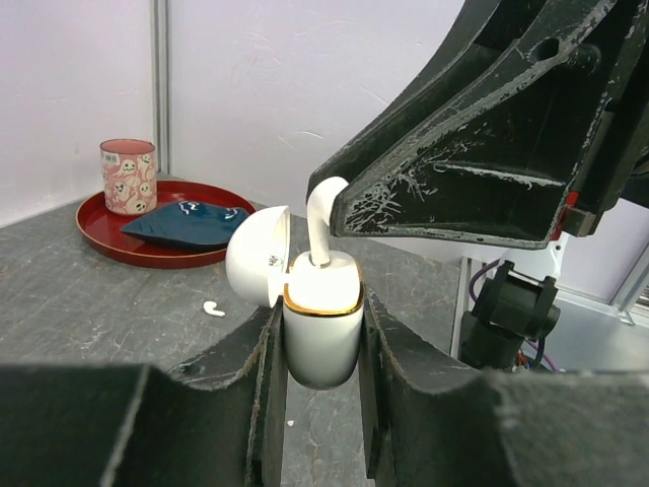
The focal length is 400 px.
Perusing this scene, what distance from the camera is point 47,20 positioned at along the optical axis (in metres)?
0.624

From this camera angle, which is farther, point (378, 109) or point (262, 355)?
point (378, 109)

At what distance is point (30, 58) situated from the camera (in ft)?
2.032

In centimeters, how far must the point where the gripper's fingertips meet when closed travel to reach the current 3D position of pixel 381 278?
55.0

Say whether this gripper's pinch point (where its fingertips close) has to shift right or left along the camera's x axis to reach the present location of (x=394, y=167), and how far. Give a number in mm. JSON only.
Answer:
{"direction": "right", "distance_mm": 21}

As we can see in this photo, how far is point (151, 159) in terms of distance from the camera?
2.260ft

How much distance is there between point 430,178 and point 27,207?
0.791m

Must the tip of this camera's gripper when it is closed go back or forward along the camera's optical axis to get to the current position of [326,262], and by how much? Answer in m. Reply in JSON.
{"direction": "back", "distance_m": 0.026}

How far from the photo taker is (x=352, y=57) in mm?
728

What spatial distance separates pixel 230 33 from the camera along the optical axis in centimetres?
78.7

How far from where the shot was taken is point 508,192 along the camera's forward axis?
14.2cm

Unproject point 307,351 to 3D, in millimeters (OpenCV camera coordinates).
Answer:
(-6, 28, 104)

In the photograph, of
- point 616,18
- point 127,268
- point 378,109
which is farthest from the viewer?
point 378,109

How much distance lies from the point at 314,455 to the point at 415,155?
13.88 inches

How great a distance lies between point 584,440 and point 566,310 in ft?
2.590

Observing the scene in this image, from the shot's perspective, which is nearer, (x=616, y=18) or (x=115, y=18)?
(x=616, y=18)

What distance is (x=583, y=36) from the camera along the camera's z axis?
112 mm

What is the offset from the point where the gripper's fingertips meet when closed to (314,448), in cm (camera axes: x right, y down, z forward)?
(-1.4, 18.2, 24.0)

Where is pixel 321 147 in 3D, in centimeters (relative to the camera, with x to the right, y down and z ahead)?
(-1.7, -20.0, 81.7)

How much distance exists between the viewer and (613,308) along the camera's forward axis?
730mm

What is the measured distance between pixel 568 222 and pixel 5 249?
70.6 cm

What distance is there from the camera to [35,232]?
622mm

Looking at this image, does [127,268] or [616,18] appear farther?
[127,268]

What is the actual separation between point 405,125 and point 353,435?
0.363 m

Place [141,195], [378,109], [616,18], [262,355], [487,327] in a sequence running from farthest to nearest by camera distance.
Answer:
[378,109] > [141,195] > [487,327] > [616,18] > [262,355]

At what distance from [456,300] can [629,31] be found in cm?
59.1

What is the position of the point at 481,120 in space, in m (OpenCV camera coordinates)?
(0.048, -0.040, 0.126)
